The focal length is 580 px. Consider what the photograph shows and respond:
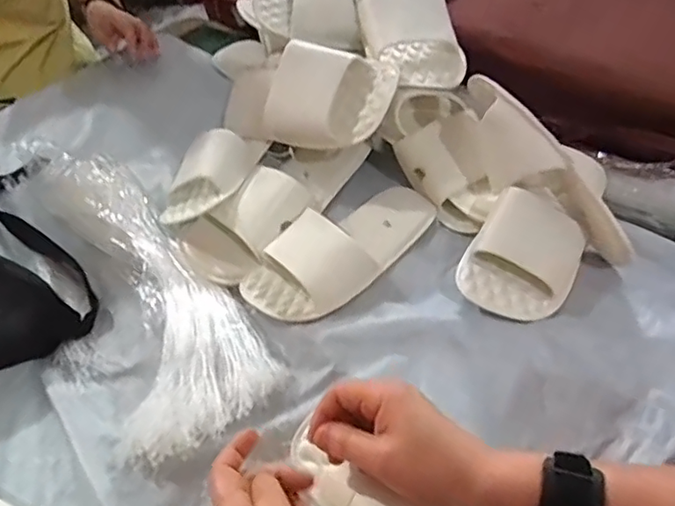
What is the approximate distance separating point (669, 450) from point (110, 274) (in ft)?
1.801

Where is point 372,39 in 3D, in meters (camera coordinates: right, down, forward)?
(0.041, -0.249, 0.682)

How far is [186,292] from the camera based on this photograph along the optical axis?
572 mm

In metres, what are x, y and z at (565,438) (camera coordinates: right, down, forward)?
(0.188, 0.153, 0.481)

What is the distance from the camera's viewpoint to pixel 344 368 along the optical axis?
1.756 feet

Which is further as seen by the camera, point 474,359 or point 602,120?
point 602,120

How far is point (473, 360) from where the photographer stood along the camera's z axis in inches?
20.70

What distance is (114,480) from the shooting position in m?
0.478

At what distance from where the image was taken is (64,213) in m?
0.696

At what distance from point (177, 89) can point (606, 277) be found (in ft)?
2.129

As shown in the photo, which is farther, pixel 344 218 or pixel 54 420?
pixel 344 218

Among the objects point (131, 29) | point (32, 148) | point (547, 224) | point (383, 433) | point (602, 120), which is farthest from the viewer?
point (131, 29)

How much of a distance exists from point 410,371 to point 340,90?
0.339m

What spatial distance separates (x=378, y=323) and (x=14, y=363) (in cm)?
36.1

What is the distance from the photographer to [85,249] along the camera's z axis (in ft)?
2.150

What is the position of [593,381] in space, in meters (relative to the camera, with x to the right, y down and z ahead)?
(0.222, 0.112, 0.506)

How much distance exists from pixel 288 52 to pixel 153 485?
0.465 meters

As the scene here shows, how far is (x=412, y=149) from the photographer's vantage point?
65.7cm

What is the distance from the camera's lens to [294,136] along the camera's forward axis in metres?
0.665

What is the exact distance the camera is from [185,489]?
0.473m

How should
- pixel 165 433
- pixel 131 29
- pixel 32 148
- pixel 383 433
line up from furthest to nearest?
1. pixel 131 29
2. pixel 32 148
3. pixel 165 433
4. pixel 383 433

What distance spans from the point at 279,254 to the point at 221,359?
0.117m

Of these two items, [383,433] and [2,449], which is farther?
[2,449]
